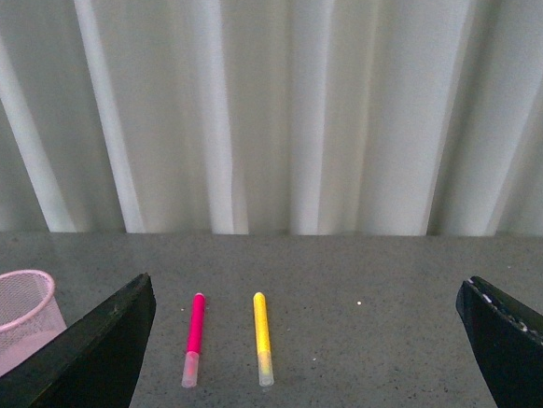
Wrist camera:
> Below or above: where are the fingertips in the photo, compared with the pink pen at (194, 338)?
above
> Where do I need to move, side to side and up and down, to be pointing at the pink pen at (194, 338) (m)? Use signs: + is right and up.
[-0.097, -0.284]
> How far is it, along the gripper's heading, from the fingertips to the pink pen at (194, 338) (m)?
0.220
